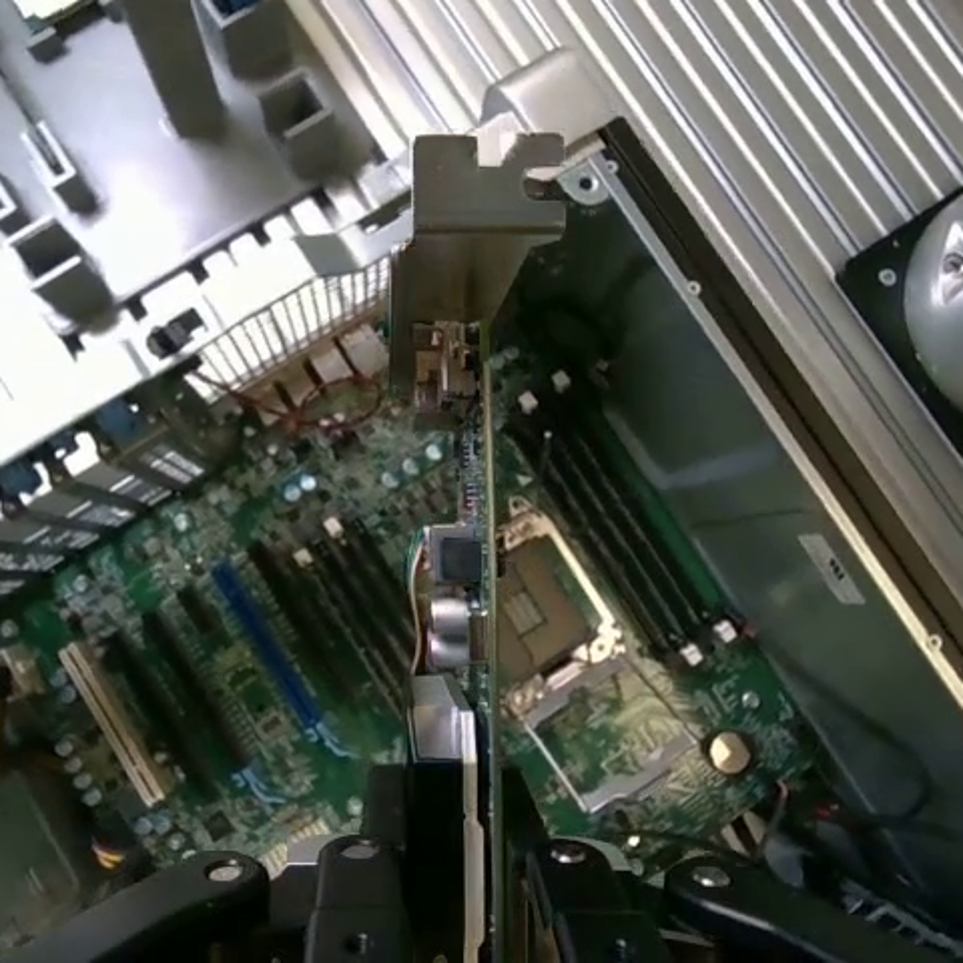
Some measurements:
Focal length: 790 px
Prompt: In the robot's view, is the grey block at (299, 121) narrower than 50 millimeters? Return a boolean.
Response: True

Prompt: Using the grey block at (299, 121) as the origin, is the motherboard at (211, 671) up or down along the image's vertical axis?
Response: down

